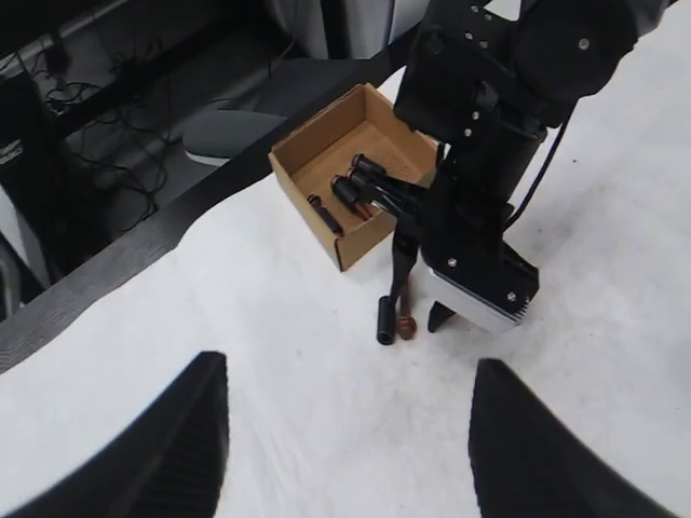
1. What's the z-distance of the spot at (325,425) from the camera, in centimeters? No need to be exact. Leave out the unit.
42
2. If I drew a straight line from the spot at (460,468) to the spot at (103,44), how long would it be, in centimeters? No need to be exact. Leave out the unit.
198
3. Can you tell how far the spot at (509,177) is from the camera, in centimeters? No need to be exact. Leave out the unit.
35
4. Is the spot at (284,159) in excess of 31 centimeters from the lens? (Y/N)
Y.
5. Say which is more distant from the camera: the spot at (103,44) or the spot at (526,362).
spot at (103,44)
6. Quick one: depth of the spot at (460,468), in centimeters? No need to be exact. Leave out the unit.
39
7. The spot at (509,177) and the spot at (94,291): distance, in centimeters? No need to be exact. Leave out the unit.
44
